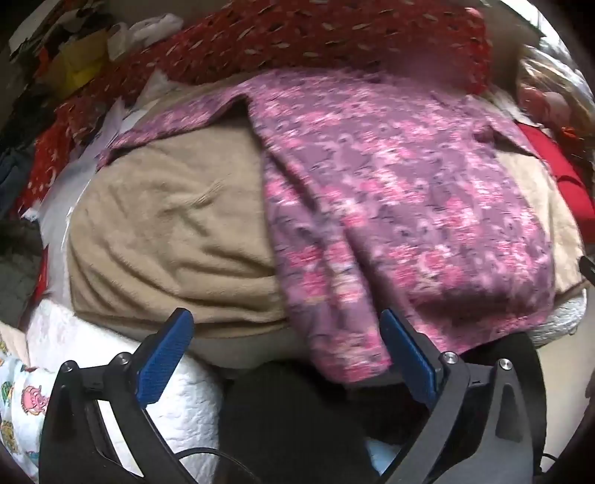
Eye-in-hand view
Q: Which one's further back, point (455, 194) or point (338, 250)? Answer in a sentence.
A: Measured from the camera, the farther of point (455, 194) and point (338, 250) is point (455, 194).
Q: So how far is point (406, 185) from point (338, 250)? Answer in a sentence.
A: The distance of point (406, 185) from point (338, 250) is about 120 mm.
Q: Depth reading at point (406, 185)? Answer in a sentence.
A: In camera coordinates, point (406, 185) has a depth of 215 mm.
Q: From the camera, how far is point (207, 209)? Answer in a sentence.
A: Measured from the camera, point (207, 209) is 221 mm away.
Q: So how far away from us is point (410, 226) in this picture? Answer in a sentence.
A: From where the picture was taken, point (410, 226) is about 190 mm away.
